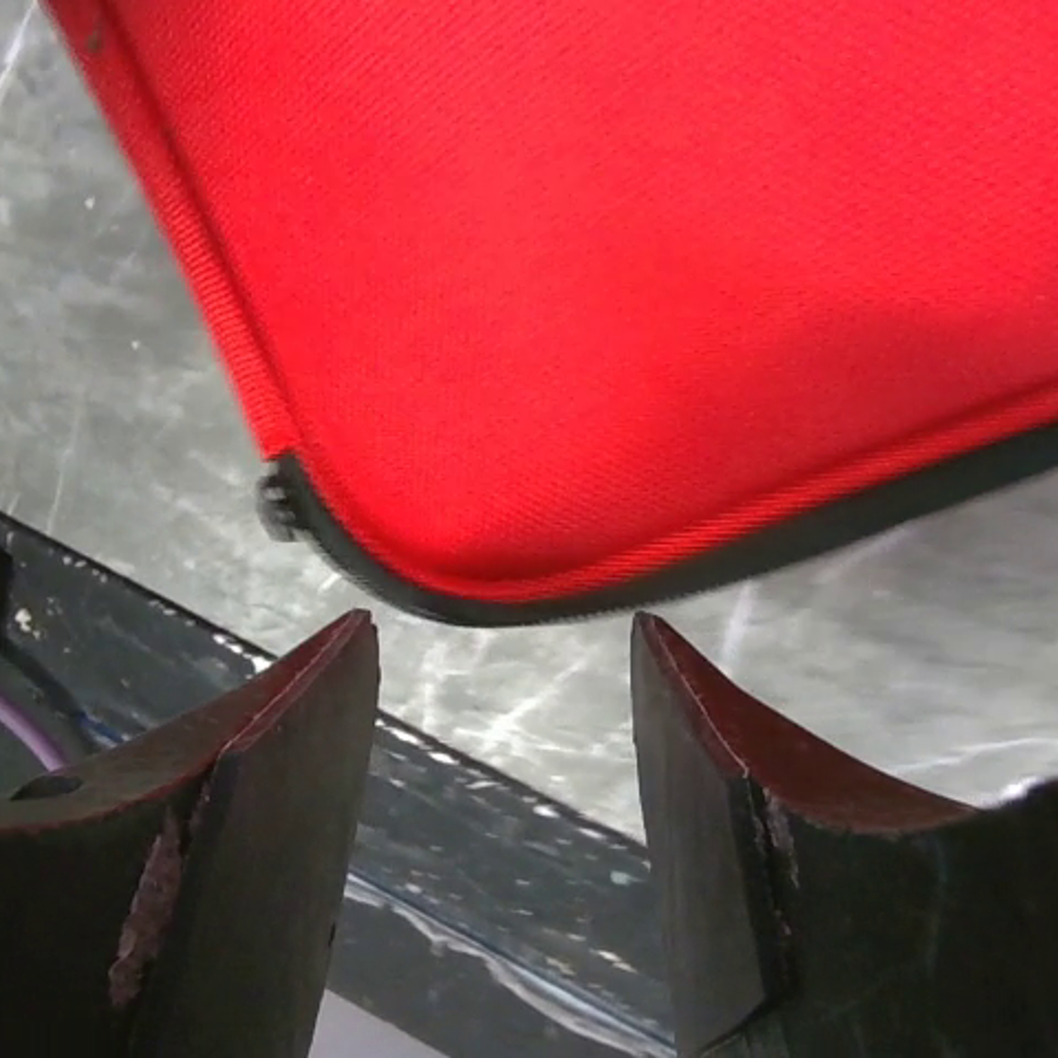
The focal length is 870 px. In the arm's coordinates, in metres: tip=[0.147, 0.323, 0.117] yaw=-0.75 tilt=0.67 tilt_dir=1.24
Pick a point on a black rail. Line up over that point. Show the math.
Black rail: pixel (472, 882)
Where the gripper would land: (522, 610)
Gap right in the picture: about -0.051 m
Gap up in the picture: about -0.139 m
Picture right, in the arm's axes = (cos(yaw), sin(yaw)) = (cos(-0.75), sin(-0.75)) = (0.732, -0.682)
Picture up, in the arm's axes = (-sin(yaw), cos(yaw)) = (0.682, 0.732)
Move = gap right * picture right + gap up * picture up = -0.051 * (0.732, -0.682) + (-0.139) * (0.682, 0.732) = (-0.132, -0.067) m
New position = tip + move = (0.147, 0.323) + (-0.132, -0.067) = (0.015, 0.256) m
Distance to move = sqrt((-0.132)^2 + (-0.067)^2) = 0.148 m
Lined up before moving (within 0.02 m)? 0.148 >= 0.02, so no
